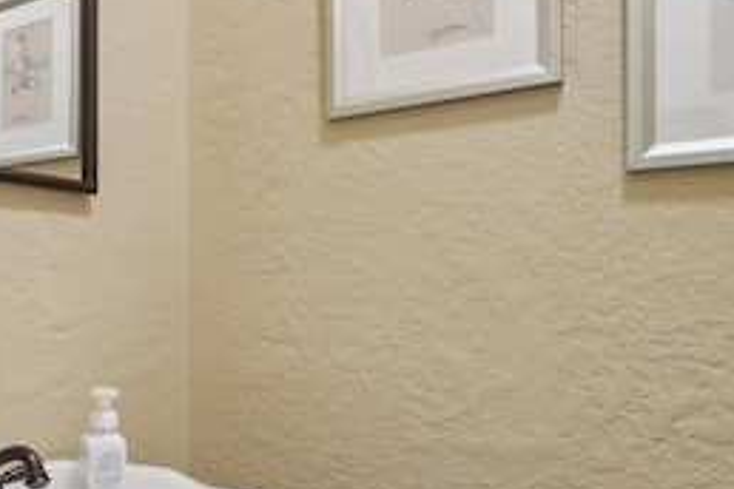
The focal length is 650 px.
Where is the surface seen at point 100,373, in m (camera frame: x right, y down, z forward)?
(-0.45, 0.21, 0.99)

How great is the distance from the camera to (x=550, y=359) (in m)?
0.99

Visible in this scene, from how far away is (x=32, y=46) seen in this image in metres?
0.91

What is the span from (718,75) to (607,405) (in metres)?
0.43

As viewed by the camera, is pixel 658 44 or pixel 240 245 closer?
pixel 658 44

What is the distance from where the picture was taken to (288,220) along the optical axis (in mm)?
1127

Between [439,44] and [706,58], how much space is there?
1.06 feet

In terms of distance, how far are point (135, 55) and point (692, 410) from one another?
982mm

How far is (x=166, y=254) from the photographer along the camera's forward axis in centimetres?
115

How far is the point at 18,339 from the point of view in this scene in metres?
0.85

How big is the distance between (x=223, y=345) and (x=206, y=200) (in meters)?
0.27

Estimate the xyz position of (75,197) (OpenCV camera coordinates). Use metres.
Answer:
(-0.47, -0.08, 0.96)

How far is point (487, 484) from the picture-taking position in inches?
39.4

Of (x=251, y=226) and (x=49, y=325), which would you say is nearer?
(x=49, y=325)

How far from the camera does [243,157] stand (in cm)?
117

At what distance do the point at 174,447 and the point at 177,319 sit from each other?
0.24m

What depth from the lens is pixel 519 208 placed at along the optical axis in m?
1.01

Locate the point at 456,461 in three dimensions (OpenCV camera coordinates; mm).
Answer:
(113, 327, 1015)

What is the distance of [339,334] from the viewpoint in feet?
3.55

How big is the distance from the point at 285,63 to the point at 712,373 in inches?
29.9
